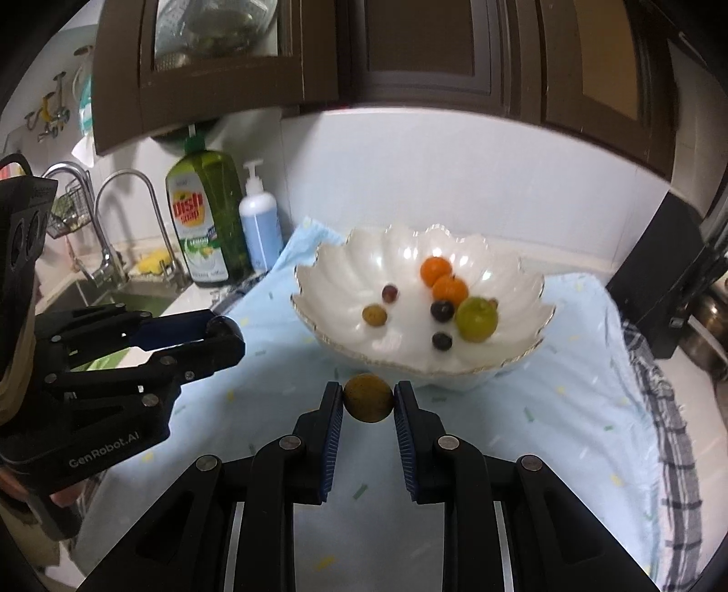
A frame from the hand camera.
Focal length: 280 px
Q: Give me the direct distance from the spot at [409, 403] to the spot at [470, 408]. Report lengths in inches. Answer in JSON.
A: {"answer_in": 6.4}
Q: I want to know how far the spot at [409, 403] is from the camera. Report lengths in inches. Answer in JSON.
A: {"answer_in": 4.0}
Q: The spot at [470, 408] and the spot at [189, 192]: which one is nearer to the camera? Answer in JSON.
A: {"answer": "spot at [470, 408]"}
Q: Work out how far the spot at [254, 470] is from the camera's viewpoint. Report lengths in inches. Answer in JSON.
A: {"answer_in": 2.5}
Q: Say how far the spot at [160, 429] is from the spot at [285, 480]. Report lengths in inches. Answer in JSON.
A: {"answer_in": 2.0}
